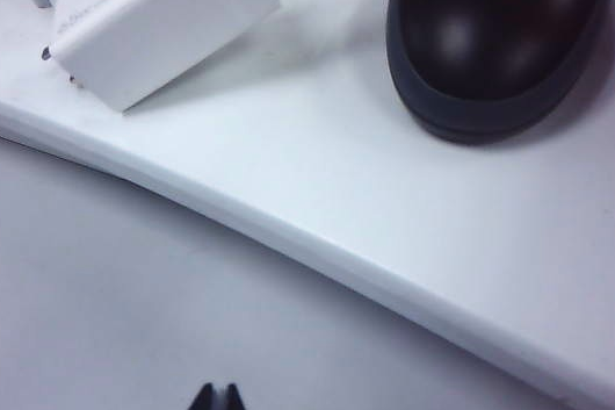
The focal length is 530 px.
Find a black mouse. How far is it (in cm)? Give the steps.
Location: (497, 7)
Endpoints: (387, 6), (591, 47)
Apparent size = sqrt((591 - 387)^2 + (47 - 6)^2) = 208 px
True size ≈ 5.6 cm
Depth = focal length * true size / apparent size = 530 * 5.6 / 208 = 14.3 cm
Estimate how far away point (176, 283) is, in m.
0.199
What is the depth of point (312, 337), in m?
0.177
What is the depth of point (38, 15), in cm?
23.7
